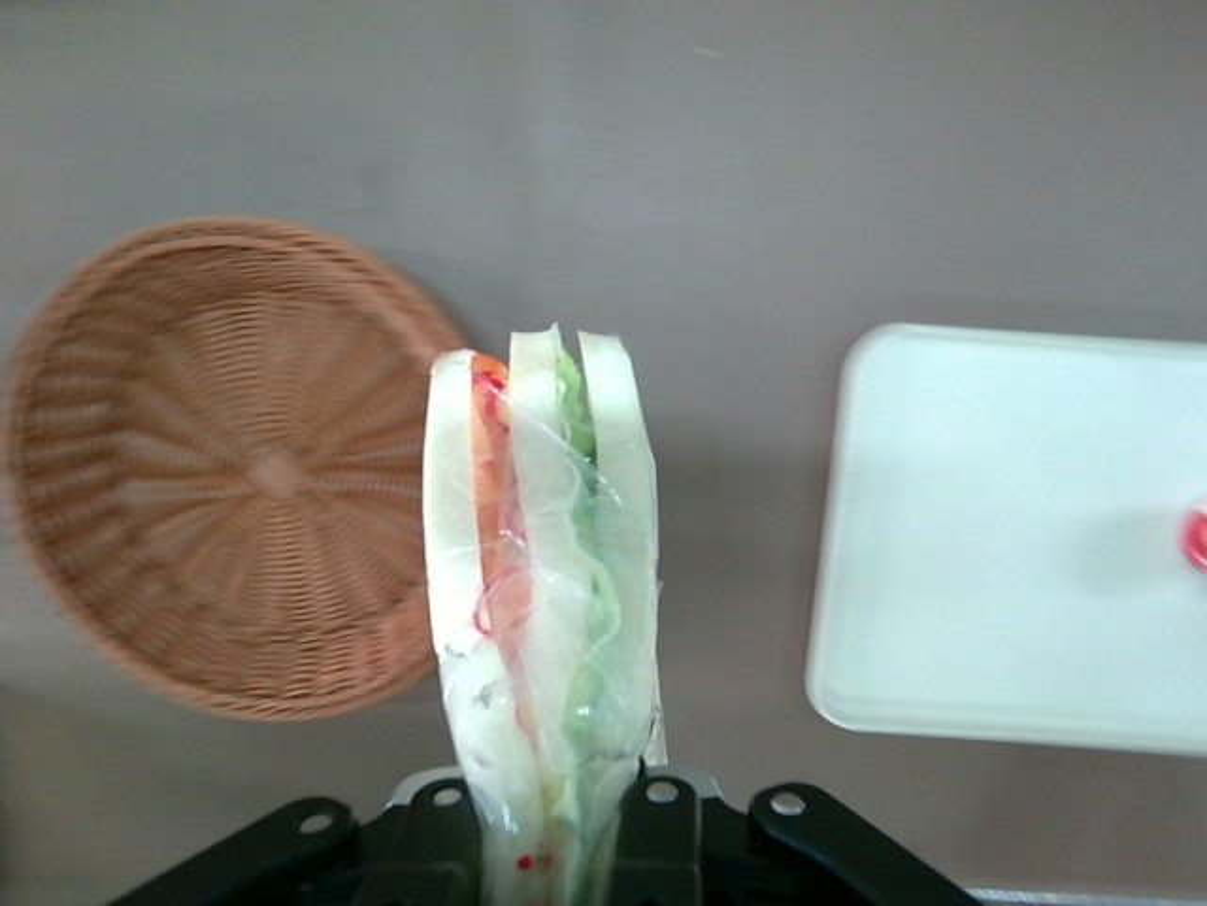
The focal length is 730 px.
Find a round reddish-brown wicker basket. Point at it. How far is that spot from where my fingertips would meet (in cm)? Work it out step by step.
Where the fingertips would meet: pixel (555, 698), depth ≈ 16.3 cm
Round reddish-brown wicker basket: pixel (219, 397), depth ≈ 44.8 cm
Forward = object depth - fingertip depth = 44.8 - 16.3 = 28.5 cm
Right of the fingertips ≈ -22.8 cm
Down from the fingertips ≈ -9.4 cm
Straight-line distance = √(forward² + right² + down²) = √(28.5² + (-22.8)² + (-9.4)²) = 37.7 cm
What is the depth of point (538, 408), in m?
0.147
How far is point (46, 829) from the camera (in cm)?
52.3
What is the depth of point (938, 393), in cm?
44.9
